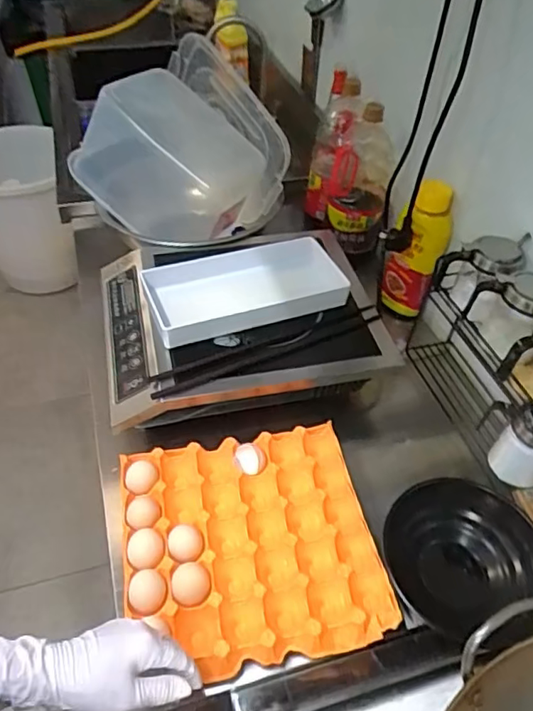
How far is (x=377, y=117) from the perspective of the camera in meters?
1.01

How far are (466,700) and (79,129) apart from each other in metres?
1.51

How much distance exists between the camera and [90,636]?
0.46 m

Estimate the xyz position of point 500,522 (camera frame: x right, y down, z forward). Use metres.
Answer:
(0.278, 0.199, 0.651)

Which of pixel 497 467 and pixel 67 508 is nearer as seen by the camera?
pixel 497 467

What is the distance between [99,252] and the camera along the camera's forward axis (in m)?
1.23

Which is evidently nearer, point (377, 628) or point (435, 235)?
point (377, 628)

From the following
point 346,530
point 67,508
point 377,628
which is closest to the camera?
point 377,628

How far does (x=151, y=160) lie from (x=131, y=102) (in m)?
0.13

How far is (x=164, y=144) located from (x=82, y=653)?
868mm

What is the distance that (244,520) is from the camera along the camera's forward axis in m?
0.68

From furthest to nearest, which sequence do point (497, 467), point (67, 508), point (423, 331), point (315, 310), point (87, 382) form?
point (87, 382) → point (67, 508) → point (423, 331) → point (315, 310) → point (497, 467)

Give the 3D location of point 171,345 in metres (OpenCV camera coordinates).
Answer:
(-0.135, -0.014, 0.781)

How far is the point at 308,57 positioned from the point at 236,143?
0.67 metres

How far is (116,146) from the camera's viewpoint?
105.7 cm

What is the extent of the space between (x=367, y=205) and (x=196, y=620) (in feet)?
2.69

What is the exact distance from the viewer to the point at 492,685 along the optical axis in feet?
1.56

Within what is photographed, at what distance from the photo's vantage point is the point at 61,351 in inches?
76.86

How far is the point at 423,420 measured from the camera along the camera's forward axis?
3.419ft

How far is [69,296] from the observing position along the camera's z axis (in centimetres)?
210.0

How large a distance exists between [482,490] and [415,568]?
130 millimetres

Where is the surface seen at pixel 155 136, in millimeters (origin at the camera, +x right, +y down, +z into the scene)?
(-202, -400, 1003)

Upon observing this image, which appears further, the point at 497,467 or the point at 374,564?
the point at 497,467
